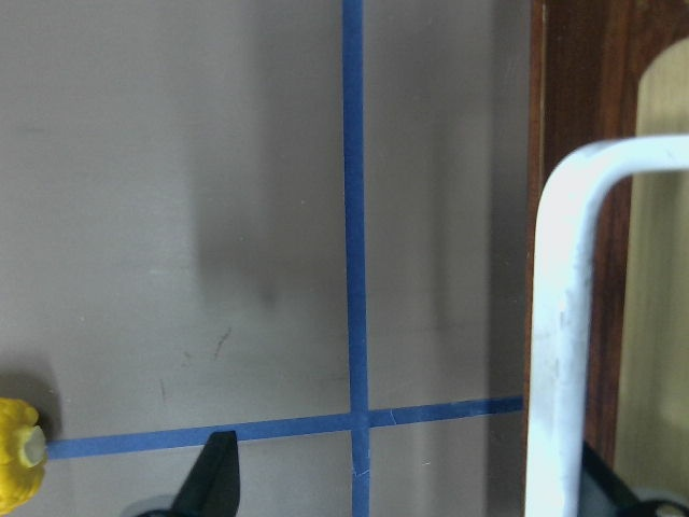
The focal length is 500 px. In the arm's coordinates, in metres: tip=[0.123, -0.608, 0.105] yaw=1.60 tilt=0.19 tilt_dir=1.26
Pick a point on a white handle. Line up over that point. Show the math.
White handle: pixel (575, 191)
Spot straight below the gripper: (335, 337)
Gap right in the picture ≈ 0.042 m
Gap up in the picture ≈ 0.079 m
Picture right, in the arm's axes = (cos(yaw), sin(yaw)) = (cos(1.60), sin(1.60)) = (-0.029, 1.000)
Picture up, in the arm's axes = (-sin(yaw), cos(yaw)) = (-1.000, -0.029)
Move = gap right · picture right + gap up · picture up = 0.042 · (-0.029, 1.000) + 0.079 · (-1.000, -0.029) = (-0.080, 0.040) m
New position = tip + move = (0.123, -0.608) + (-0.080, 0.040) = (0.043, -0.568) m
Distance to move = √((-0.080)² + 0.040²) = 0.089 m
Already lined up (within 0.02 m)? 0.089 ≥ 0.02, so no
